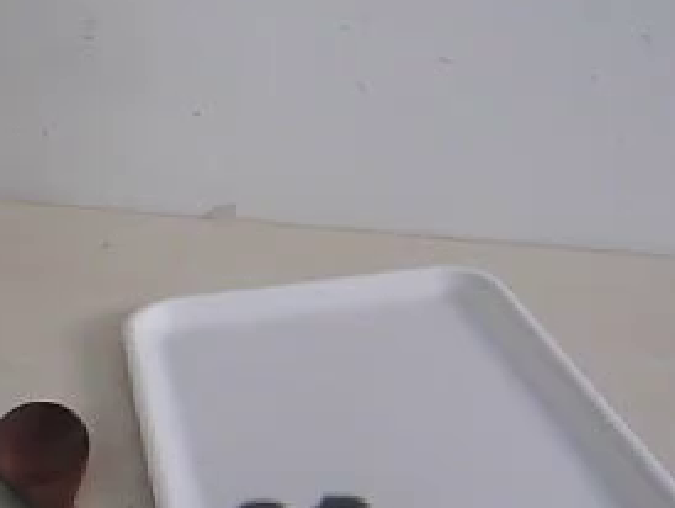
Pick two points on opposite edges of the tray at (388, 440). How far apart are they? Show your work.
True size: about 20.1 cm
Edge pixels: (154, 493), (631, 434)
Size in pixels = sqrt((631 - 154)^2 + (493 - 434)^2) = 481 px
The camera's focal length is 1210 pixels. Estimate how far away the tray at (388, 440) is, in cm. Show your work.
Distance from the camera = focal length * true size / size in pixels = 1210 * 20.1 / 481 = 50.6 cm
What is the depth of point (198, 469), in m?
0.504
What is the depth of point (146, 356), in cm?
58.1
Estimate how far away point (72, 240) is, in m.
0.715
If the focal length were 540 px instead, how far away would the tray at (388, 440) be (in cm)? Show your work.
Distance from the camera = focal length * true size / size in pixels = 540 * 20.1 / 481 = 22.6 cm
